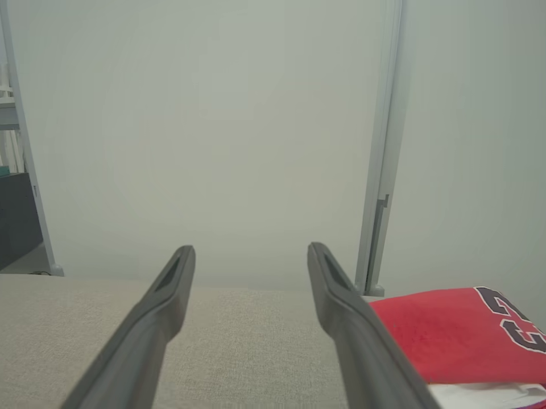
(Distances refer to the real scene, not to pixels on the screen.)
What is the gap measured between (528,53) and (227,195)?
30.16 inches

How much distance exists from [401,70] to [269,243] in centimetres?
53.2

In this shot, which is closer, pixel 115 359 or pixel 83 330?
pixel 115 359

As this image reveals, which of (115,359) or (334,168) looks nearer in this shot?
(115,359)

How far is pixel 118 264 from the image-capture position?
33.09 inches

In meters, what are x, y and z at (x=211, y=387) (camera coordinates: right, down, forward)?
(-0.065, 0.196, 0.277)

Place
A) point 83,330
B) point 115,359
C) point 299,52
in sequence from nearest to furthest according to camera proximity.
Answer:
point 115,359 → point 83,330 → point 299,52

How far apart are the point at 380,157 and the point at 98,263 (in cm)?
89.1

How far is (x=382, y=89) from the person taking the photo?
706 mm

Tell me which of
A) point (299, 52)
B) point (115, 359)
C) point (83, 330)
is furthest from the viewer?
point (299, 52)

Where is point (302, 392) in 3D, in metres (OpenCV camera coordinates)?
(0.032, 0.199, 0.282)

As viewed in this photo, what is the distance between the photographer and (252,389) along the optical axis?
28.0cm

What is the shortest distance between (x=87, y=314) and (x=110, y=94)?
23.28 inches

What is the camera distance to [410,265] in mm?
795

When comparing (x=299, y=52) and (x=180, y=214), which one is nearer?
(x=299, y=52)

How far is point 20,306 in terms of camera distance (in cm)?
39.8

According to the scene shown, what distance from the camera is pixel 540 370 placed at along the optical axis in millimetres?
268

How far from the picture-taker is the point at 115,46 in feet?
2.285

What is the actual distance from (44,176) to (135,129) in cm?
34.3

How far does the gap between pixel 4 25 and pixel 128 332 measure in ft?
3.383

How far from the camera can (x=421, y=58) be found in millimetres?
687

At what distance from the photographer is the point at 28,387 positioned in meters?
0.255

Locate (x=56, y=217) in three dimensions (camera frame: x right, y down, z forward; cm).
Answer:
(-68.4, 3.8, 81.7)
